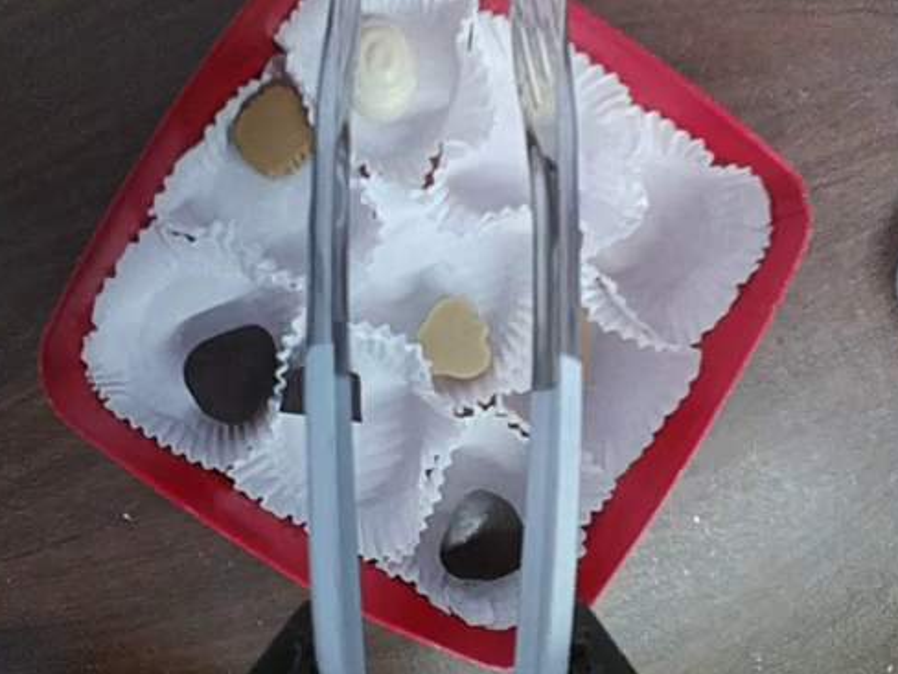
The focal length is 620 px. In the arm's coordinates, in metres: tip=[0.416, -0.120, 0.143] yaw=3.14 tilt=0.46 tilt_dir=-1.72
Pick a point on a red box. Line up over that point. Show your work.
Red box: at (208, 498)
Spot straight below the gripper: (418, 482)
Offset right in the picture ~ -0.065 m
Offset up in the picture ~ -0.001 m
Picture right, in the arm's axes = (cos(yaw), sin(yaw)) = (cos(3.14), sin(3.14)) = (-1.000, 0.002)
Picture up, in the arm's axes = (-sin(yaw), cos(yaw)) = (-0.002, -1.000)
Move = offset right * picture right + offset up * picture up = -0.065 * (-1.000, 0.002) + (-0.001) * (-0.002, -1.000) = (0.065, 0.001) m
New position = tip + move = (0.416, -0.120) + (0.065, 0.001) = (0.481, -0.119) m
Distance to move = sqrt(0.065**2 + 0.001**2) = 0.065 m
Already lined up (within 0.02 m)? 0.065 >= 0.02, so no
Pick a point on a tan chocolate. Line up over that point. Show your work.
Tan chocolate: at (451, 341)
Spot straight below the gripper: (418, 482)
Offset right in the picture ~ 0.011 m
Offset up in the picture ~ 0.046 m
Picture right, in the arm's axes = (cos(yaw), sin(yaw)) = (cos(3.14), sin(3.14)) = (-1.000, 0.002)
Picture up, in the arm's axes = (-sin(yaw), cos(yaw)) = (-0.002, -1.000)
Move = offset right * picture right + offset up * picture up = 0.011 * (-1.000, 0.002) + 0.046 * (-0.002, -1.000) = (-0.011, -0.046) m
New position = tip + move = (0.416, -0.120) + (-0.011, -0.046) = (0.405, -0.166) m
Distance to move = sqrt((-0.011)**2 + (-0.046)**2) = 0.047 m
Already lined up (within 0.02 m)? 0.047 >= 0.02, so no
